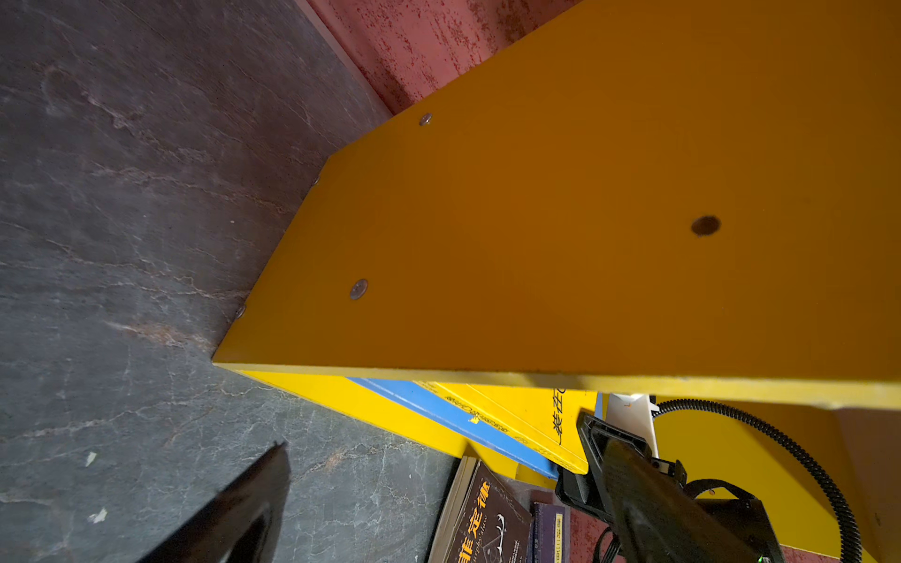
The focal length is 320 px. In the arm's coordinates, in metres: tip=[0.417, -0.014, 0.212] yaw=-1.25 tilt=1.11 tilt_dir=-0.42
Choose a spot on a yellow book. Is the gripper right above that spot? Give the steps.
Yellow book: at (533, 415)
Going straight down, the gripper lands at: (194, 413)
Gap right in the image ≈ 0.137 m
Gap up in the image ≈ -0.003 m
Image right, in the arm's axes = (cos(yaw), sin(yaw)) = (cos(-1.25), sin(-1.25)) = (0.315, -0.949)
Image up, in the arm's axes = (-sin(yaw), cos(yaw)) = (0.949, 0.315)
Move = gap right * image right + gap up * image up = 0.137 * (0.315, -0.949) + (-0.003) * (0.949, 0.315) = (0.040, -0.131) m
Goal = tip + move = (0.417, -0.014) + (0.040, -0.131) = (0.457, -0.145) m
Length of the move = sqrt(0.040^2 + (-0.131)^2) = 0.137 m
Lined up (within 0.02 m)? 0.137 >= 0.02, so no
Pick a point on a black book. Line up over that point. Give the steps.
Black book: at (483, 522)
Going straight down, the gripper lands at: (194, 413)
Gap right in the image ≈ 0.332 m
Gap up in the image ≈ -0.156 m
Image right, in the arm's axes = (cos(yaw), sin(yaw)) = (cos(-1.25), sin(-1.25)) = (0.315, -0.949)
Image up, in the arm's axes = (-sin(yaw), cos(yaw)) = (0.949, 0.315)
Move = gap right * image right + gap up * image up = 0.332 * (0.315, -0.949) + (-0.156) * (0.949, 0.315) = (-0.043, -0.364) m
Goal = tip + move = (0.417, -0.014) + (-0.043, -0.364) = (0.374, -0.378) m
Length of the move = sqrt((-0.043)^2 + (-0.364)^2) = 0.367 m
Already lined up (within 0.02 m)? 0.367 >= 0.02, so no
